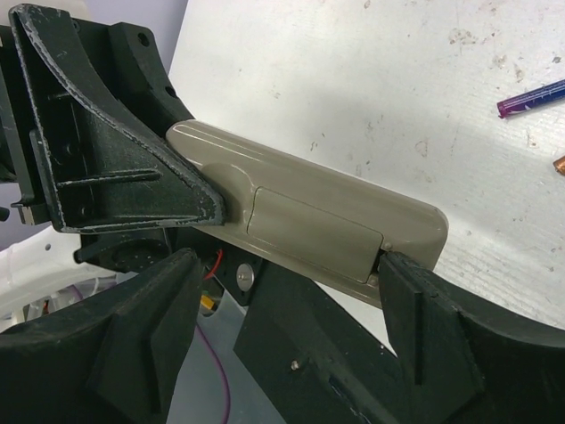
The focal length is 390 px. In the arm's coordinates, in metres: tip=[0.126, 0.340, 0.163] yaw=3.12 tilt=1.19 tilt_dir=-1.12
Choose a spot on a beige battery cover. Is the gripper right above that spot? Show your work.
Beige battery cover: at (319, 221)
Going straight down, the gripper lands at: (309, 256)
Error right in the picture ≈ 0.007 m
Error up in the picture ≈ 0.013 m
Picture right, in the arm's axes = (cos(yaw), sin(yaw)) = (cos(3.12), sin(3.12)) = (-1.000, 0.022)
Picture up, in the arm's axes = (-sin(yaw), cos(yaw)) = (-0.022, -1.000)
Move = error right * picture right + error up * picture up = 0.007 * (-1.000, 0.022) + 0.013 * (-0.022, -1.000) = (-0.007, -0.013) m
Goal = tip + move = (0.126, 0.340) + (-0.007, -0.013) = (0.119, 0.327) m
Length of the move = sqrt((-0.007)^2 + (-0.013)^2) = 0.015 m
Lined up (within 0.02 m)? 0.015 < 0.02, so yes
